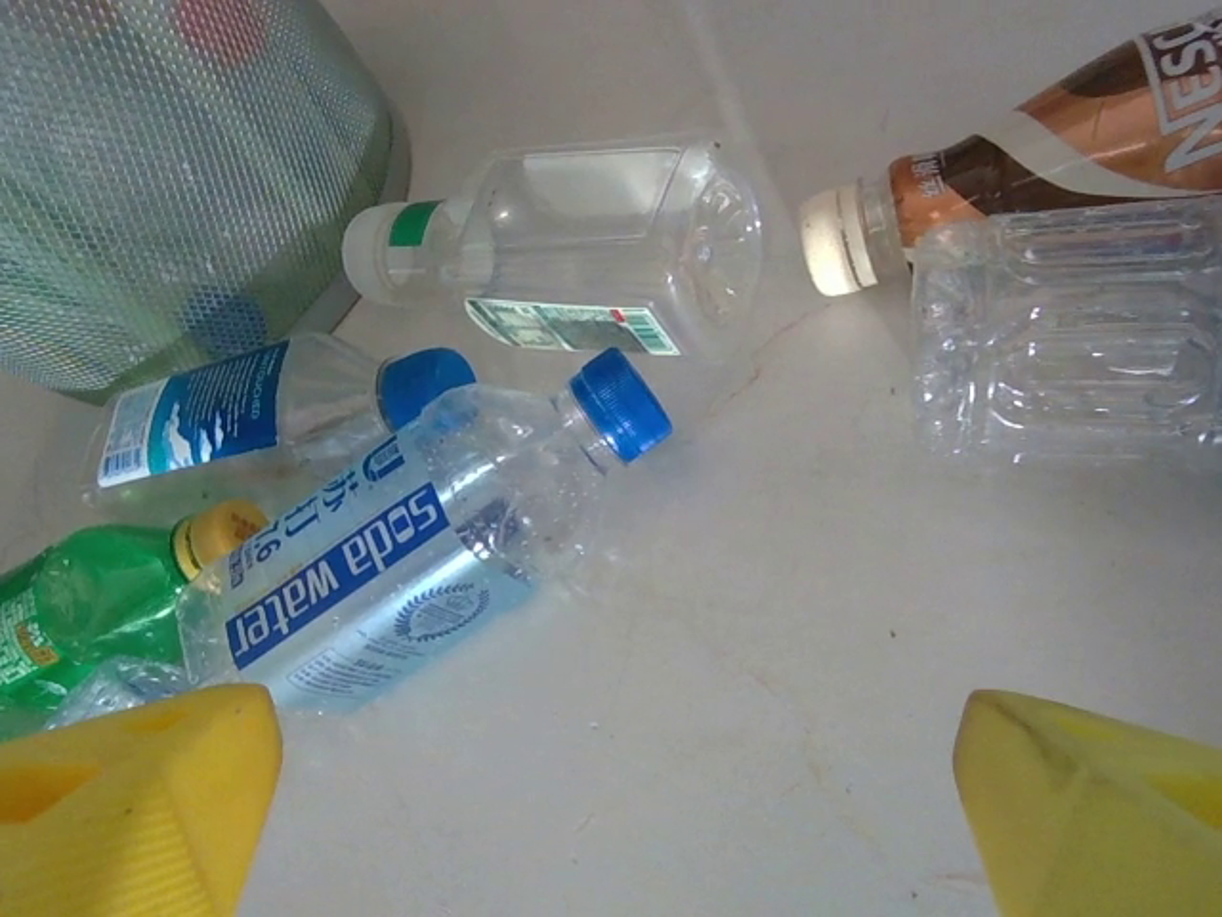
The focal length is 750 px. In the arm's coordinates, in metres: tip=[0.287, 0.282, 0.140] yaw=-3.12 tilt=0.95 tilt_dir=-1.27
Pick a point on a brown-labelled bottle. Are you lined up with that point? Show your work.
Brown-labelled bottle: at (1030, 144)
Going straight down, the gripper lands at: (786, 766)
Error right in the image ≈ 0.084 m
Error up in the image ≈ 0.147 m
Image right, in the arm's axes = (cos(yaw), sin(yaw)) = (cos(-3.12), sin(-3.12)) = (-1.000, -0.022)
Image up, in the arm's axes = (-sin(yaw), cos(yaw)) = (0.022, -1.000)
Move = error right × image right + error up × image up = 0.084 × (-1.000, -0.022) + 0.147 × (0.022, -1.000) = (-0.081, -0.149) m
Goal = tip + move = (0.287, 0.282) + (-0.081, -0.149) = (0.206, 0.133) m
Distance to move = √((-0.081)² + (-0.149)²) = 0.170 m
Lined up (within 0.02 m)? 0.170 ≥ 0.02, so no
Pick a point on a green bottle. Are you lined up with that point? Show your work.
Green bottle: at (67, 612)
Going straight down, the gripper lands at: (786, 766)
Error right in the image ≈ -0.224 m
Error up in the image ≈ 0.047 m
Image right, in the arm's axes = (cos(yaw), sin(yaw)) = (cos(-3.12), sin(-3.12)) = (-1.000, -0.022)
Image up, in the arm's axes = (-sin(yaw), cos(yaw)) = (0.022, -1.000)
Move = error right × image right + error up × image up = -0.224 × (-1.000, -0.022) + 0.047 × (0.022, -1.000) = (0.225, -0.042) m
Goal = tip + move = (0.287, 0.282) + (0.225, -0.042) = (0.512, 0.240) m
Distance to move = √(0.225² + (-0.042)²) = 0.229 m
Lined up (within 0.02 m)? 0.229 ≥ 0.02, so no
